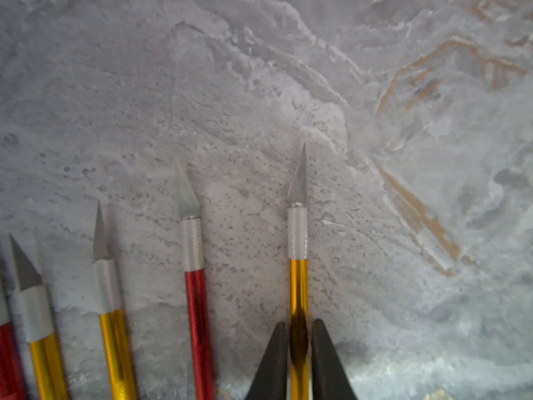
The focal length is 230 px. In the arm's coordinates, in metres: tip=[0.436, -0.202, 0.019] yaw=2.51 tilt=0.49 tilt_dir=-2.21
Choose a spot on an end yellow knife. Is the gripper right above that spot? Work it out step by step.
End yellow knife: at (298, 281)
Spot straight below the gripper: (300, 330)
Gap right in the image ~ -0.001 m
Gap up in the image ~ 0.019 m
Image right, in the arm's axes = (cos(yaw), sin(yaw)) = (cos(2.51), sin(2.51)) = (-0.807, 0.590)
Image up, in the arm's axes = (-sin(yaw), cos(yaw)) = (-0.590, -0.807)
Move = gap right * image right + gap up * image up = -0.001 * (-0.807, 0.590) + 0.019 * (-0.590, -0.807) = (-0.010, -0.016) m
Target = tip + move = (0.436, -0.202) + (-0.010, -0.016) = (0.426, -0.218) m
Length of the move = sqrt((-0.010)**2 + (-0.016)**2) = 0.019 m
Lined up (within 0.02 m)? 0.019 < 0.02, so yes
